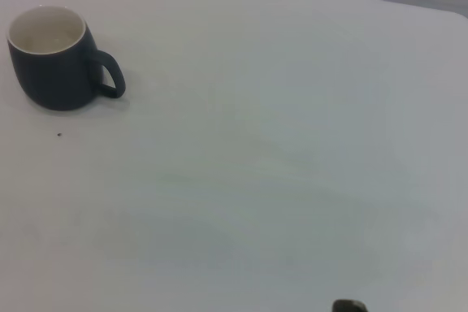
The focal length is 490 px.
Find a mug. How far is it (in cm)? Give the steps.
Location: (58, 61)
Endpoints: (16, 71), (95, 46)
Apparent size = sqrt((95 - 16)^2 + (71 - 46)^2) = 83 px
Physical size: about 9.0 cm
Depth = focal length * physical size / apparent size = 490 * 9.0 / 83 = 53.1 cm
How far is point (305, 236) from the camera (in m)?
0.527
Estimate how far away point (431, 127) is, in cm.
61.6
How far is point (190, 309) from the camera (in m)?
0.478
